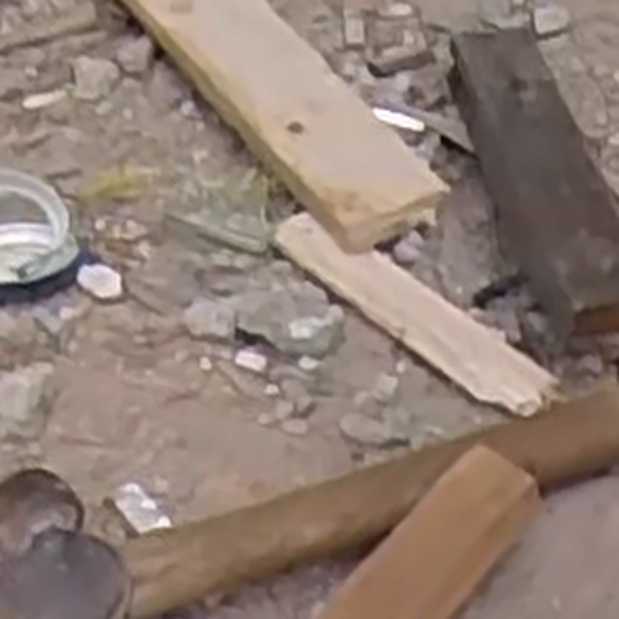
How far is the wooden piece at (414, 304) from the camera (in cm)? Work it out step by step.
Edges: (286, 218), (543, 407)
Physical size ≈ 14.1 cm
Size in the image = √((543 - 286)² + (407 - 218)²) = 319 px
Focal length ≈ 1580 px
Depth = focal length · physical size / size in the image = 1580 · 14.1 / 319 = 69.8 cm
